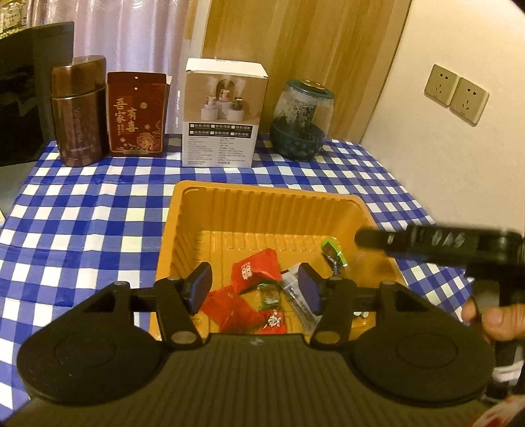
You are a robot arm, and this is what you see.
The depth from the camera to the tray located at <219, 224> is 33.6 centimeters.
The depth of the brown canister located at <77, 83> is 28.5 centimeters.
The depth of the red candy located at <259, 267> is 26.5 centimeters.
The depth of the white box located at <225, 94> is 36.1 centimeters.
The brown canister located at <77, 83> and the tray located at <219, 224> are 33.8 centimeters apart.
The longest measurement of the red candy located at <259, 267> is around 5.6 centimeters.
